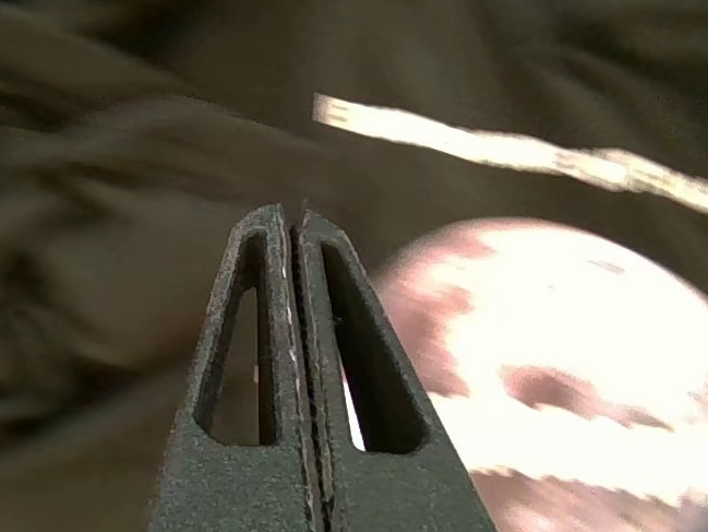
Looking at this photo, what's the depth of the point at column 489, row 404?

0.231m

Kindly provide the distance between the point at column 334, row 8 and the point at column 661, row 173.

0.120m

I need the actual distance from the point at column 39, row 133 to the point at column 491, row 292, not the on-screen one.

0.148m

